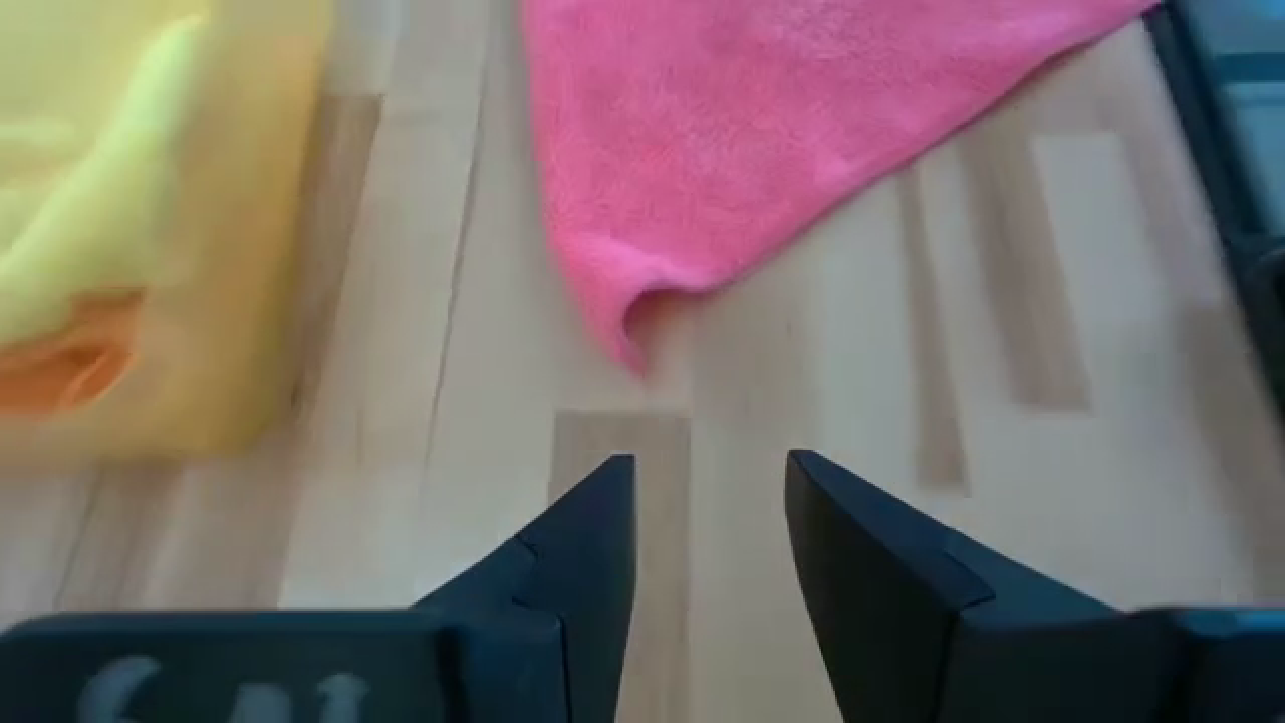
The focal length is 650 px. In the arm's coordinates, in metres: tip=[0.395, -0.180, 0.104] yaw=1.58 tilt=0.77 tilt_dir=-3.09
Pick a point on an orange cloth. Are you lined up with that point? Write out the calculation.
Orange cloth: at (61, 370)
Spot straight below the gripper: (697, 564)
Offset right in the image ≈ -0.171 m
Offset up in the image ≈ 0.043 m
Image right, in the arm's axes = (cos(yaw), sin(yaw)) = (cos(1.58), sin(1.58)) = (-0.009, 1.000)
Image up, in the arm's axes = (-sin(yaw), cos(yaw)) = (-1.000, -0.009)
Move = offset right × image right + offset up × image up = -0.171 × (-0.009, 1.000) + 0.043 × (-1.000, -0.009) = (-0.041, -0.171) m
Goal = tip + move = (0.395, -0.180) + (-0.041, -0.171) = (0.354, -0.351) m
Distance to move = √((-0.041)² + (-0.171)²) = 0.176 m
Lined up (within 0.02 m)? 0.176 ≥ 0.02, so no
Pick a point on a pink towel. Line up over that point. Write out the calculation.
Pink towel: at (729, 109)
Spot straight below the gripper: (697, 564)
Offset right in the image ≈ 0.019 m
Offset up in the image ≈ 0.176 m
Image right, in the arm's axes = (cos(yaw), sin(yaw)) = (cos(1.58), sin(1.58)) = (-0.009, 1.000)
Image up, in the arm's axes = (-sin(yaw), cos(yaw)) = (-1.000, -0.009)
Move = offset right × image right + offset up × image up = 0.019 × (-0.009, 1.000) + 0.176 × (-1.000, -0.009) = (-0.176, 0.017) m
Goal = tip + move = (0.395, -0.180) + (-0.176, 0.017) = (0.219, -0.163) m
Distance to move = √((-0.176)² + 0.017²) = 0.177 m
Lined up before moving (within 0.02 m)? 0.177 ≥ 0.02, so no
